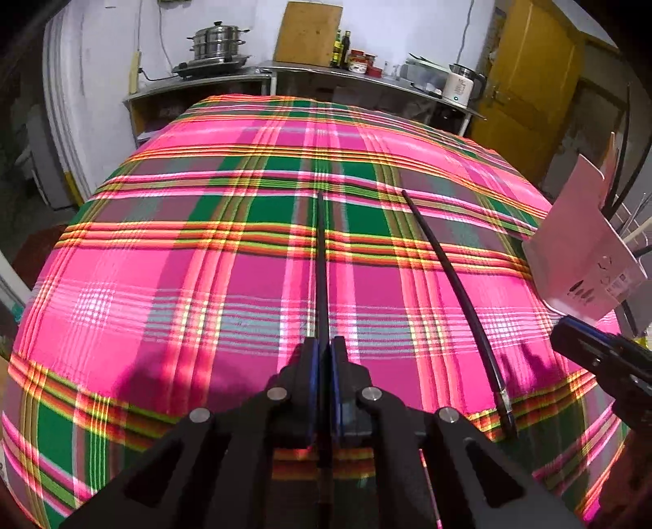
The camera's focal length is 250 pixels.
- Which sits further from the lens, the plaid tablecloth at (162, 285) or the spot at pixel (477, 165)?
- The spot at pixel (477, 165)
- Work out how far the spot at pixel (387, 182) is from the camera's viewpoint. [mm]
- 234 mm
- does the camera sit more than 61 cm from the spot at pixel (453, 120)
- Yes
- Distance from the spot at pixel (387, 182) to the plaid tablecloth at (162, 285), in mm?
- 218 mm
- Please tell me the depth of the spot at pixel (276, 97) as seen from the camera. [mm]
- 422 mm
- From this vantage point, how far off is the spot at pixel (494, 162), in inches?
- 16.2 in
